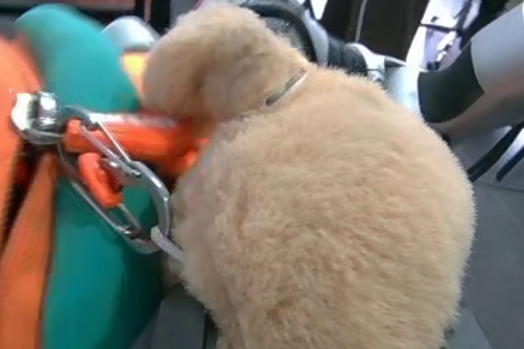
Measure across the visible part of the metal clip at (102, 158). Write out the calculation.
Real span ~ 1.0 cm
Opposite edges: (73, 187), (119, 143)
Apparent span = sqrt((119 - 73)**2 + (187 - 143)**2) = 64 px
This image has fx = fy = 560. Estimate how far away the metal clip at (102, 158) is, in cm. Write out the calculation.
Depth = focal length * real span / apparent span = 560 * 1.0 / 64 = 8.8 cm
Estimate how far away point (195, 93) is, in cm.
9.8
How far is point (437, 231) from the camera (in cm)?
7.4
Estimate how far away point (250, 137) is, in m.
0.085
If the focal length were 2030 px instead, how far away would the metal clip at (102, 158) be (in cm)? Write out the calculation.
Depth = focal length * real span / apparent span = 2030 * 1.0 / 64 = 31.7 cm
